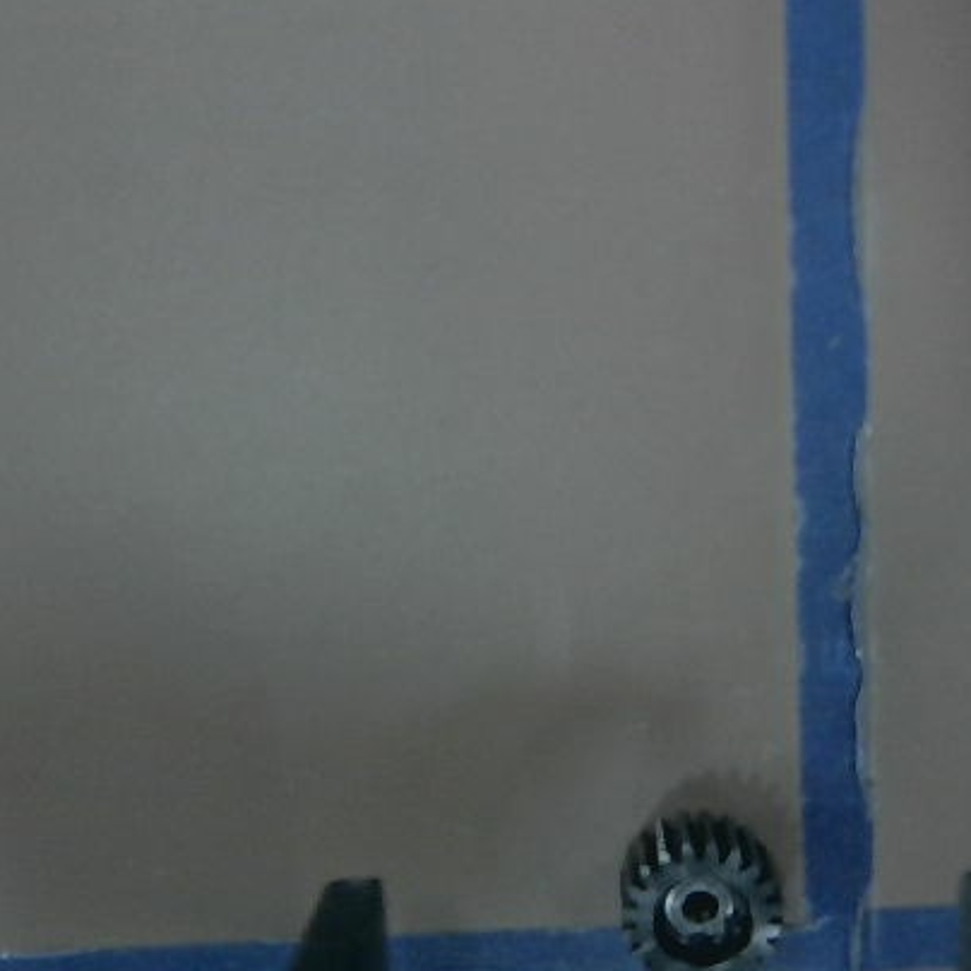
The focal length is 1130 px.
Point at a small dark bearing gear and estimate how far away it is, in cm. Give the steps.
Pixel: (700, 880)
Opposite edges: (624, 914), (777, 883)
Size in the image = √((777 - 624)² + (914 - 883)²) = 156 px
Physical size ≈ 2.2 cm
Distance from the camera = focal length · physical size / size in the image = 1130 · 2.2 / 156 = 15.9 cm
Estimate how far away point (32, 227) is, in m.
0.141
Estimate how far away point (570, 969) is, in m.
0.164
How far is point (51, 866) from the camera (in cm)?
16.0
